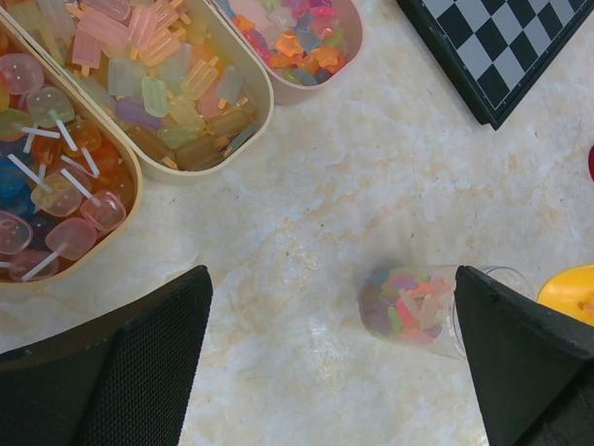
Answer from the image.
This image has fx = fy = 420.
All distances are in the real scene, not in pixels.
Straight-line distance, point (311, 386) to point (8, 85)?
27.2 cm
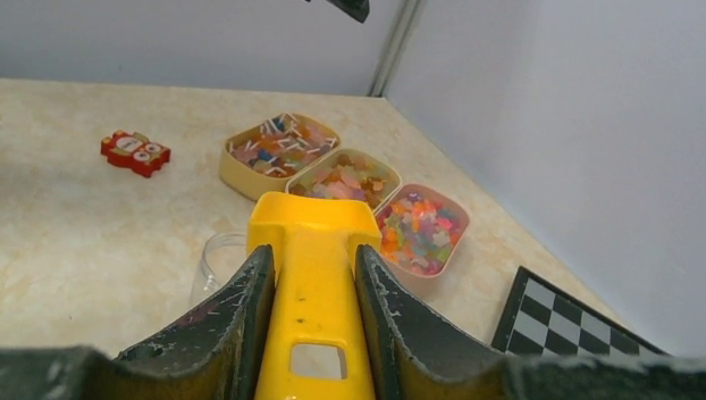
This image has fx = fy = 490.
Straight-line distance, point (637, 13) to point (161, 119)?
65.1 cm
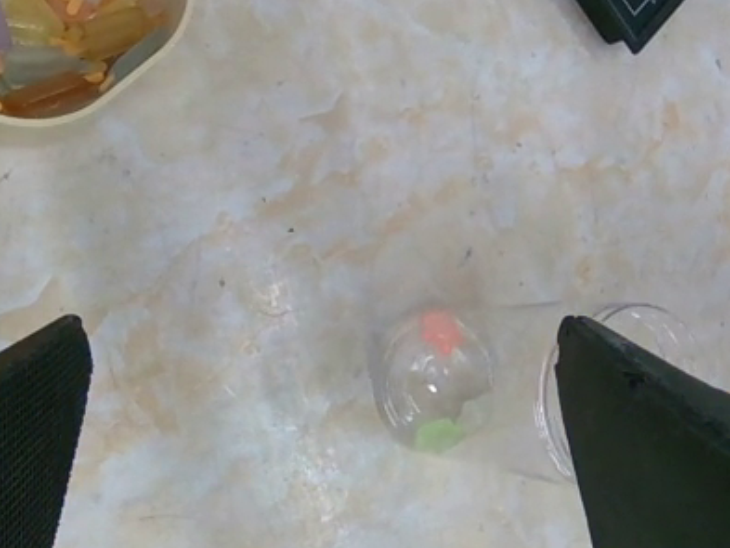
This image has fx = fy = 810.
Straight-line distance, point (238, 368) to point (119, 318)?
5.2 cm
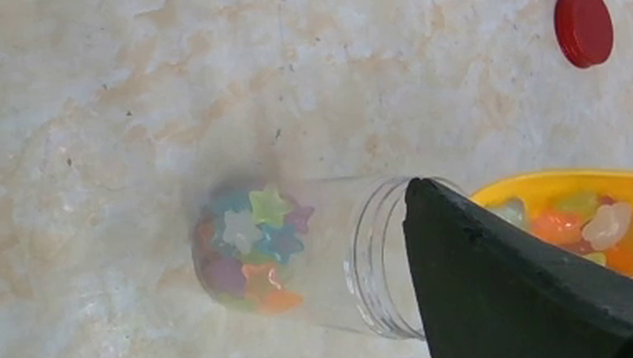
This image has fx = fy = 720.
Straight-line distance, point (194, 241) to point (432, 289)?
22.5 cm
